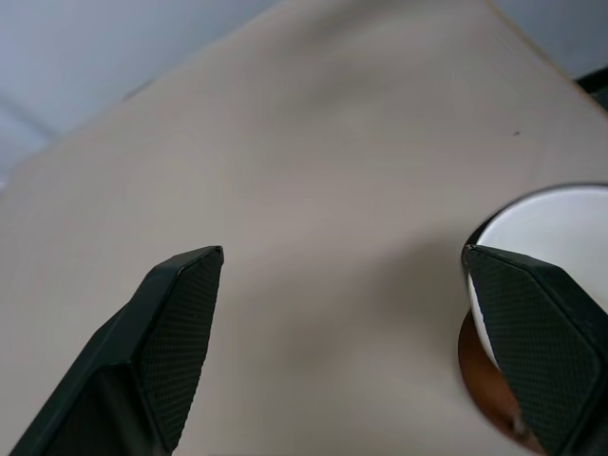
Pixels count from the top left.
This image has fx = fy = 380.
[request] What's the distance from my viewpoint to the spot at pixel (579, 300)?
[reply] 67 mm.
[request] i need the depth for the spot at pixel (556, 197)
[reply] 142 mm.
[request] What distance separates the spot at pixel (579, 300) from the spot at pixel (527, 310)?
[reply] 10 mm.
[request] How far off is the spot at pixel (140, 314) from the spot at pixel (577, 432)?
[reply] 77 mm.
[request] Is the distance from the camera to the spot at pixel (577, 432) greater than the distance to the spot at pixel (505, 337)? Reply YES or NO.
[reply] NO.
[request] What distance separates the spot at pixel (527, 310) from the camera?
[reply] 75 mm.
